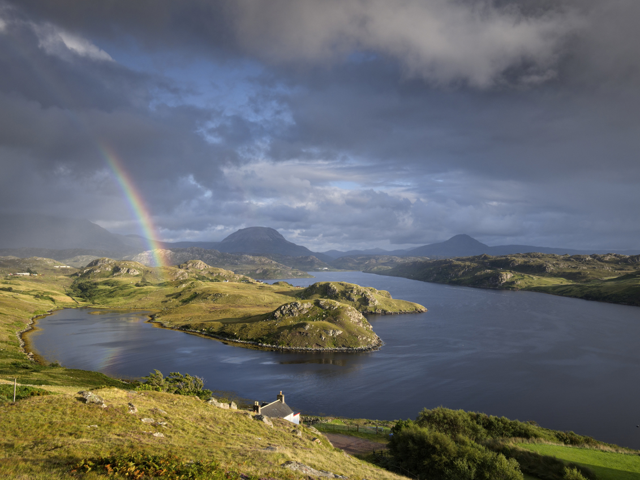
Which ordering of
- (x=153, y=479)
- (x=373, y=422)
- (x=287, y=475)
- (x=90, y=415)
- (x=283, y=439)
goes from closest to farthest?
(x=153, y=479)
(x=287, y=475)
(x=90, y=415)
(x=283, y=439)
(x=373, y=422)

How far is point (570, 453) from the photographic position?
4035cm

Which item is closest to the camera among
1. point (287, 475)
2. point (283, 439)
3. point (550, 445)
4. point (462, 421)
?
point (287, 475)

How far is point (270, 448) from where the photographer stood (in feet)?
97.2

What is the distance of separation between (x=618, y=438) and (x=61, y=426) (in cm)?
9998

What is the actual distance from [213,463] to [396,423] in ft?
142

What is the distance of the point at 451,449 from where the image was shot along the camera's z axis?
40.4m

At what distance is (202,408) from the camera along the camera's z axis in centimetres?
3962

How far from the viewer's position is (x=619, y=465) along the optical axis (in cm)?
3685

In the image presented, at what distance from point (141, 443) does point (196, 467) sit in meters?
9.57

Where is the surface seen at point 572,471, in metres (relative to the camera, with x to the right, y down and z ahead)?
(24.83, 22.84, 32.91)

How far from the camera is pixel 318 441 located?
4000 cm

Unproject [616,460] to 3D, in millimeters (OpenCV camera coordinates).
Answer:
(33909, 25380, 38387)

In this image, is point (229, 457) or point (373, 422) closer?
point (229, 457)

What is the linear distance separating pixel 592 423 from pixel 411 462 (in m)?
64.3

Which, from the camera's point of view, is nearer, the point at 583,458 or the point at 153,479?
the point at 153,479

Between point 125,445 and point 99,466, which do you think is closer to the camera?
point 99,466

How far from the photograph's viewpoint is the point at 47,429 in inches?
979

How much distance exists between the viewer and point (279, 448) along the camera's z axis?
30.1 metres

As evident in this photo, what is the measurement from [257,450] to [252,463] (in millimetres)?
4487

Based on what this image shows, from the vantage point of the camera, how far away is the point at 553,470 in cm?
3681

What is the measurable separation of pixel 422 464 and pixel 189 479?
118 ft

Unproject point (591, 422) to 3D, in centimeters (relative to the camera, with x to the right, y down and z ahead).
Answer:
(6361, 4318, 7877)
